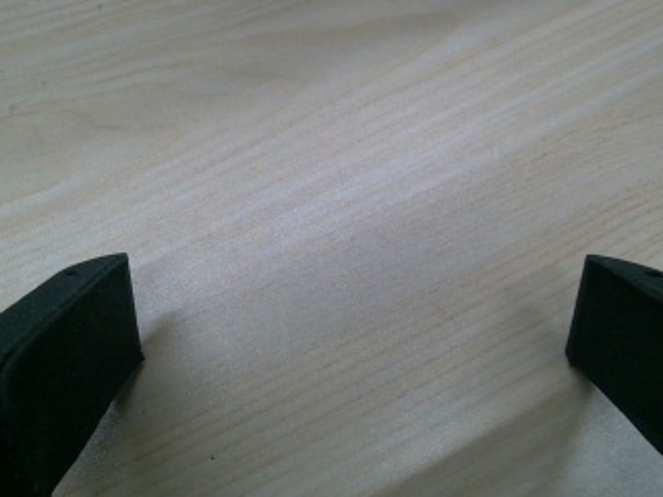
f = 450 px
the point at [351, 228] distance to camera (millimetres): 116
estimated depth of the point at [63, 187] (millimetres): 118
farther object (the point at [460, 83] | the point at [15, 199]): point at [460, 83]
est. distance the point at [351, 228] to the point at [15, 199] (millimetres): 89
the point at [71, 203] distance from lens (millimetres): 116
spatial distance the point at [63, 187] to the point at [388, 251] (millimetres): 88
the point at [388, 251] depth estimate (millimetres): 113
